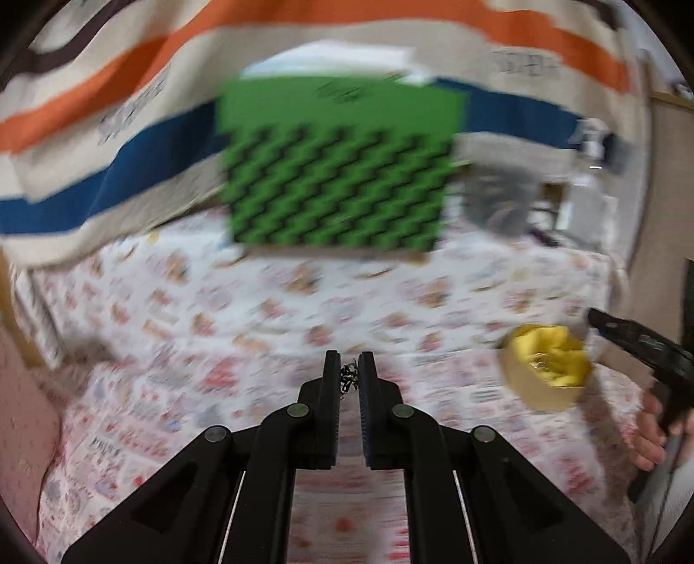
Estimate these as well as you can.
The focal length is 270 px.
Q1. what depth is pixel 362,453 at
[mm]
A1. 196 mm

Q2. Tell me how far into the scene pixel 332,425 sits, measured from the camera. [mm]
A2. 73 mm

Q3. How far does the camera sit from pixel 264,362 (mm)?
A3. 276 mm

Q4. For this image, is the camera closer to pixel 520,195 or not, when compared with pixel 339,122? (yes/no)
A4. no

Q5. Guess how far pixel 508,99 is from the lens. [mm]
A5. 236 mm

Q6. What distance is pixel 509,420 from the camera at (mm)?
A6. 217 mm

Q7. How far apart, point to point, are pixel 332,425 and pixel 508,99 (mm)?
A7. 402 mm

